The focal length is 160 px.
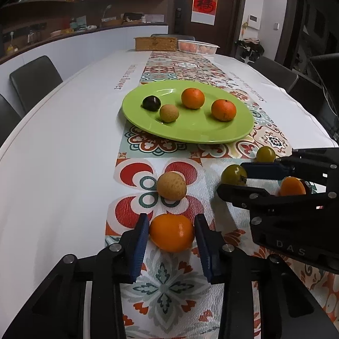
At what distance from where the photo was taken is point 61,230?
4.74 inches

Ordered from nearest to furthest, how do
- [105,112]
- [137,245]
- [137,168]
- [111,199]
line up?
[137,245] < [111,199] < [137,168] < [105,112]

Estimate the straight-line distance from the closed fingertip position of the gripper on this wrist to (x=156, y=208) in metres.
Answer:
0.022

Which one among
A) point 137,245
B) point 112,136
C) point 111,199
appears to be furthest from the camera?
point 112,136

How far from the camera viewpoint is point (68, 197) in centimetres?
14.4

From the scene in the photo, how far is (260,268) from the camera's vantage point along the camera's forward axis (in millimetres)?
61

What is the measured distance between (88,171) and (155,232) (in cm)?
11.1

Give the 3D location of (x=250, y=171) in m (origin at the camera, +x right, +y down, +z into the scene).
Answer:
(0.087, 0.002, 0.158)

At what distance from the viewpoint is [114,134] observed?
8.35 inches

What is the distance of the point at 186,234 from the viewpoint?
0.107 metres

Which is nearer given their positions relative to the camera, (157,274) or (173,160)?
(157,274)

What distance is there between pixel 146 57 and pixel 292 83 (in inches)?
26.56

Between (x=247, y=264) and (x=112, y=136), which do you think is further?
(x=112, y=136)

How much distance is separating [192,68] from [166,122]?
1.350ft

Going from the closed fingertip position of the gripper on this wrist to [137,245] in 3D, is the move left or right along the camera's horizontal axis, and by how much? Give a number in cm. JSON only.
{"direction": "left", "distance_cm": 2.0}

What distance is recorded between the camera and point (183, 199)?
0.499 ft

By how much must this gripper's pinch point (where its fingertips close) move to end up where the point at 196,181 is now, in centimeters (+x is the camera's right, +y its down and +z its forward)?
(2.7, -2.8, 3.8)

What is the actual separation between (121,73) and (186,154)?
1.319ft

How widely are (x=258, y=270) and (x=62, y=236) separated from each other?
0.158 metres

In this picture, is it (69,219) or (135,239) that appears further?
(69,219)

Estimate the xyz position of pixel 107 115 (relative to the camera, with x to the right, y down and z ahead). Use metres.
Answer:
(-0.105, -0.093, 0.247)

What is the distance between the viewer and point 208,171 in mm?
177

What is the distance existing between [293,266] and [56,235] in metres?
0.239

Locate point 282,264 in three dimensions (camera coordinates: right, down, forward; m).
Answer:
(0.058, 0.048, 0.056)

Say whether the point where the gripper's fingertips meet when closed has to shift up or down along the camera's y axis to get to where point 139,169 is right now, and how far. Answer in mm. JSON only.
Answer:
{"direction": "up", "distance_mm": 41}

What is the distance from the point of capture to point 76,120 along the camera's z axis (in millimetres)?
237

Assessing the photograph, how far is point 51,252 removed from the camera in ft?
0.342
